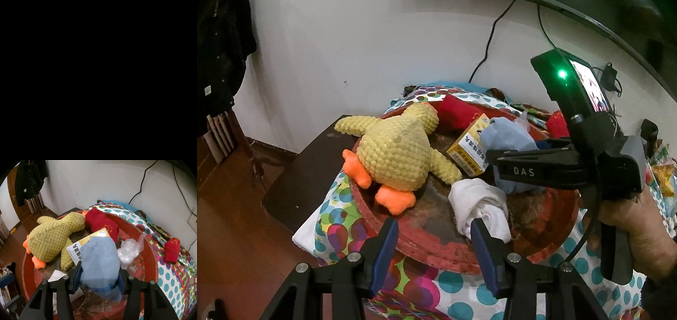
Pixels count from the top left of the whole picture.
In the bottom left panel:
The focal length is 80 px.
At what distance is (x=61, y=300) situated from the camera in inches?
1.74

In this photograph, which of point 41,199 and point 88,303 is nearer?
point 88,303

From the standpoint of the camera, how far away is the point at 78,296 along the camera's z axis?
0.107 metres

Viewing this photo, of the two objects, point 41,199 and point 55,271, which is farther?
point 41,199

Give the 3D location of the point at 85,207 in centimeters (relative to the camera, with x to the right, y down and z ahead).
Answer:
(-10.4, -29.0, 55.9)

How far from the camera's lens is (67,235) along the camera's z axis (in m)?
0.184

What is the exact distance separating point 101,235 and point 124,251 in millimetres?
52

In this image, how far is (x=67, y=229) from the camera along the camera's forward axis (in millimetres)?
177

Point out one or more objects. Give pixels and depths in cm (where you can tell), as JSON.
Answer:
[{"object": "yellow plush duck", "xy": [51, 238], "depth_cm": 13.7}, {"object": "round red tray", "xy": [150, 258], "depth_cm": 14.6}, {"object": "yellow medicine box", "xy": [76, 251], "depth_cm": 13.2}, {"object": "light blue sock", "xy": [99, 262], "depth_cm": 8.9}, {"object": "polka-dot cloth", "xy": [174, 276]}, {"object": "red sock", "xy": [102, 224], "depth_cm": 17.0}]

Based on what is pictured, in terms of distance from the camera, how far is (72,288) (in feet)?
0.208

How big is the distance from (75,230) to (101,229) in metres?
0.088

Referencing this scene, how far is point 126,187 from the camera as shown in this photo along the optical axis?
261 millimetres

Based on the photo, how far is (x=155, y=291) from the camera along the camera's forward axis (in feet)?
0.160

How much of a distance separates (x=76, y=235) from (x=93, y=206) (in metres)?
0.156

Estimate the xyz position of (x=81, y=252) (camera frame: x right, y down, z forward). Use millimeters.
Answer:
(-27, 14, 116)

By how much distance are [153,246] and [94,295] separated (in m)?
0.217

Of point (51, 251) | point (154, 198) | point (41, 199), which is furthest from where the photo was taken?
point (41, 199)

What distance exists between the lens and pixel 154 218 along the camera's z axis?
261mm
